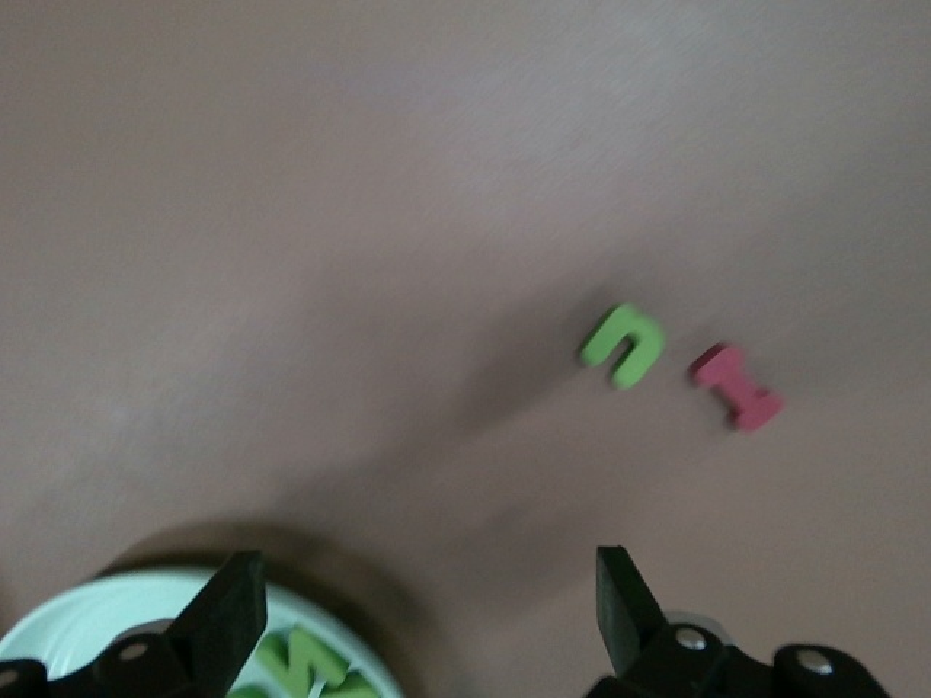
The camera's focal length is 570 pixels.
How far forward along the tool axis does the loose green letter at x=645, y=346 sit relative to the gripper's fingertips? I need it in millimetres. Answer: About 42 mm.
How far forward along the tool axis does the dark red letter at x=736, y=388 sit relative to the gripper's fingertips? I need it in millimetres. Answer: About 43 mm.
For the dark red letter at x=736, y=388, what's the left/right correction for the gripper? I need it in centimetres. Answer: Right by 10.8 cm.
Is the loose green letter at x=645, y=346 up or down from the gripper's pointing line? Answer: Up.
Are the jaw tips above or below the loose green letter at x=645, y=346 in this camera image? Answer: Below.
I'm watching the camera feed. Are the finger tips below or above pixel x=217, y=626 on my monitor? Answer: Above.
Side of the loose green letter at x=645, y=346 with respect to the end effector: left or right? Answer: Right.
